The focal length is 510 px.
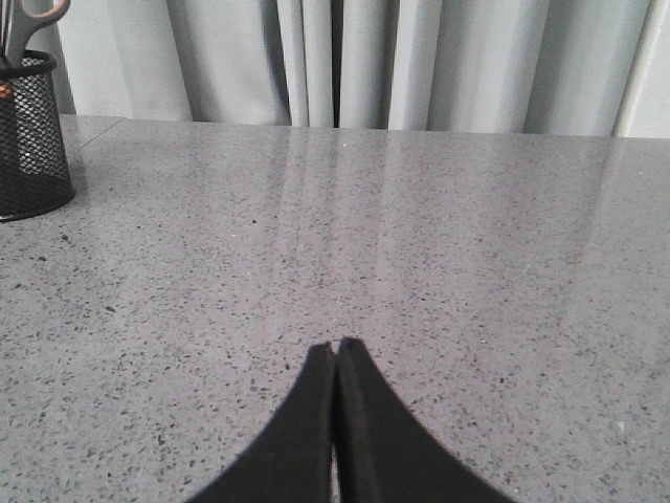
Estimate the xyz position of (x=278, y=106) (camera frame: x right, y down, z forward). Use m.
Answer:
(-0.072, -0.162, 0.619)

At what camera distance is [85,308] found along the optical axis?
0.856 feet

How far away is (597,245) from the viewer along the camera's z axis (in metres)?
0.348

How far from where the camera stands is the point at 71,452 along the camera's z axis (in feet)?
0.600

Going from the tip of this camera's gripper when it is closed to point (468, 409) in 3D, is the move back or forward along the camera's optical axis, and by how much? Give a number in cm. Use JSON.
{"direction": "forward", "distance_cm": 9.4}

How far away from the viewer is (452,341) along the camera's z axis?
0.250 metres

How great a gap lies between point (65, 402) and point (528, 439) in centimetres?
18.1

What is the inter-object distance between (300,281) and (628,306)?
0.594ft

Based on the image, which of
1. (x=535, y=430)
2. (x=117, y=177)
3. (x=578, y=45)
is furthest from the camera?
(x=578, y=45)

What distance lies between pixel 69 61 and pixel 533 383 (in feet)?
1.861

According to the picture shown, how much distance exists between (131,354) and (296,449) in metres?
0.183

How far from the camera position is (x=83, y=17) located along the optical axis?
1.756ft

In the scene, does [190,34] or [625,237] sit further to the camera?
[190,34]

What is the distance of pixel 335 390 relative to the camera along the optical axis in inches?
3.53

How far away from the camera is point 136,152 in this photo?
19.06 inches

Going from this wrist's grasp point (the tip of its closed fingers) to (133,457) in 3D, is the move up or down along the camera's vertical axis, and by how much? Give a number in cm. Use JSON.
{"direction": "down", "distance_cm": 4.5}

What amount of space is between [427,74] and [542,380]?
443 mm

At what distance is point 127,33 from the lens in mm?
538

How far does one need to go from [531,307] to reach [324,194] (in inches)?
7.59

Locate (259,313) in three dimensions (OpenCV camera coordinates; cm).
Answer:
(-4.1, 3.8, 26.4)

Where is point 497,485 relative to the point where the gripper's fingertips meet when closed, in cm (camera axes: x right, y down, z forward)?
(5.4, 5.3, 6.2)

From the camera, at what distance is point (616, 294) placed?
29.4cm

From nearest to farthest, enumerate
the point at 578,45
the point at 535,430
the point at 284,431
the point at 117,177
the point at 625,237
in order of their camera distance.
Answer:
the point at 284,431 → the point at 535,430 → the point at 625,237 → the point at 117,177 → the point at 578,45

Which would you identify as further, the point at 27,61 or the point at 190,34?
the point at 190,34

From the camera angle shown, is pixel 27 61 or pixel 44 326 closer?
pixel 44 326

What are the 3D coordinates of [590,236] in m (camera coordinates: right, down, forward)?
(0.176, -0.003, 0.361)

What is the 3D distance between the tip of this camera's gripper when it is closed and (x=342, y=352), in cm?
1.6
